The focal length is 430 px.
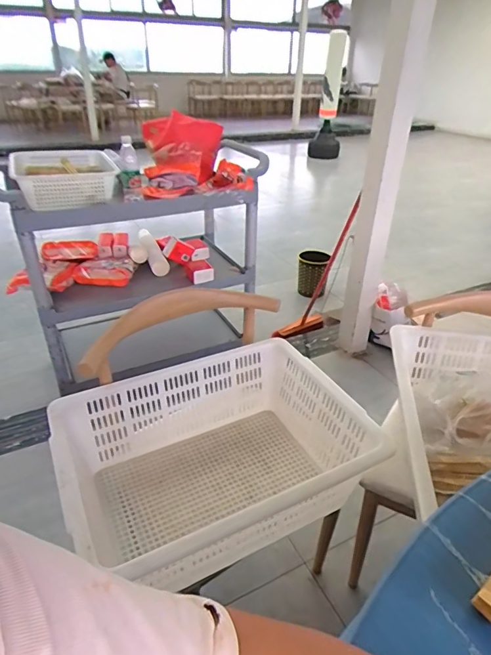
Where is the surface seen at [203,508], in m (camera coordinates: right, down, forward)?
(-0.085, 0.366, 0.866)

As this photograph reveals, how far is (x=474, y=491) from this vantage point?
51.8 centimetres

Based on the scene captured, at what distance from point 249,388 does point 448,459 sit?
467mm

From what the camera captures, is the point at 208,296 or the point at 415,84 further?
the point at 415,84

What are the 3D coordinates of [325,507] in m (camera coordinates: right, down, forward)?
(0.151, 0.339, 0.807)

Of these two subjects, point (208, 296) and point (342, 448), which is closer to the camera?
point (342, 448)

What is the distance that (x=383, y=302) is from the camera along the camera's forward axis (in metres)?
2.003

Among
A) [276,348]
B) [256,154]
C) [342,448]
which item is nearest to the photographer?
[342,448]

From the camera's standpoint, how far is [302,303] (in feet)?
9.515

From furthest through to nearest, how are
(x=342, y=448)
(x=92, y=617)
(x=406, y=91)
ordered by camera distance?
(x=406, y=91) > (x=342, y=448) > (x=92, y=617)

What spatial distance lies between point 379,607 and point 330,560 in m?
0.897

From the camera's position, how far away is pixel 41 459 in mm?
1629

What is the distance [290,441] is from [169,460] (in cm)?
28.2

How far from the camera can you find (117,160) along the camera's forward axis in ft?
5.613

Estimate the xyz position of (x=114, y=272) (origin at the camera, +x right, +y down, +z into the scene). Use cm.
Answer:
(-56.6, -23.7, 185.7)

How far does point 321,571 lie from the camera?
3.875 ft

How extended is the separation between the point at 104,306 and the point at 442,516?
1.556 metres

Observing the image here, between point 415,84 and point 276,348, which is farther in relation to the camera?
point 415,84

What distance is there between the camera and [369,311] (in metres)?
1.980

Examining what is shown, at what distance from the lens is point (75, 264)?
6.212 ft

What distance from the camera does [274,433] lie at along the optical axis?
3.384 feet

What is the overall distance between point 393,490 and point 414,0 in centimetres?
146.3

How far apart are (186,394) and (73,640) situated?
2.450 ft
